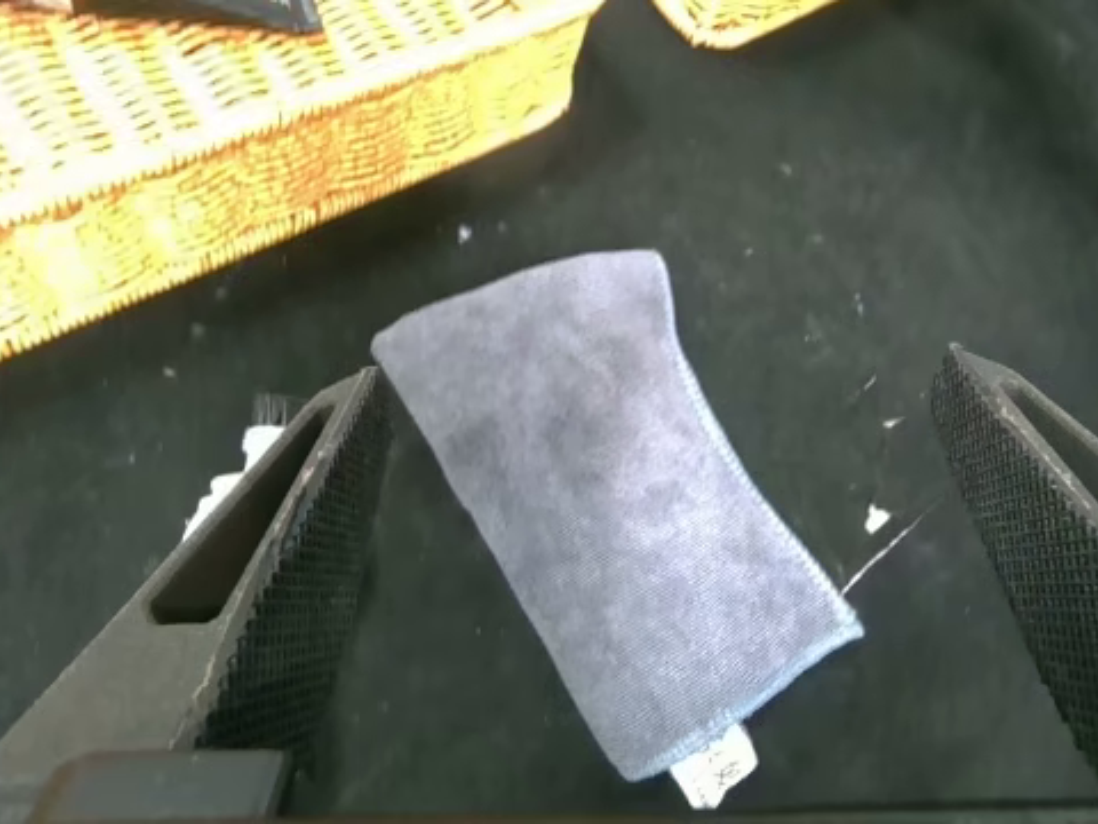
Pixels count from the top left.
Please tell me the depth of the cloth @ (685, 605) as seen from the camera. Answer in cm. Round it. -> 24
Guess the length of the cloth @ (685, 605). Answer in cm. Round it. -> 17
